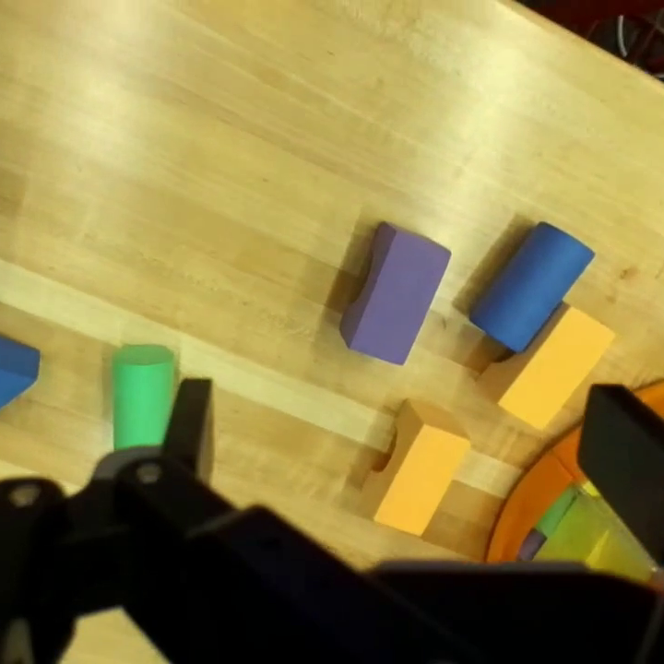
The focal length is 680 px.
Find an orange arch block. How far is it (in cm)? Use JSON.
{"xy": [422, 469], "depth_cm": 43.5}
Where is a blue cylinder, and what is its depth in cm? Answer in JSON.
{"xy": [531, 286], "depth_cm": 40.7}
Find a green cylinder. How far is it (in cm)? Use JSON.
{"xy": [142, 397], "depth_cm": 40.9}
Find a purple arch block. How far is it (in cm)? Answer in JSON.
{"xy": [396, 295], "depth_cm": 39.8}
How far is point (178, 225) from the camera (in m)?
0.415
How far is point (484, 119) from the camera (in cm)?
40.9
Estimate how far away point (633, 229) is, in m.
0.436
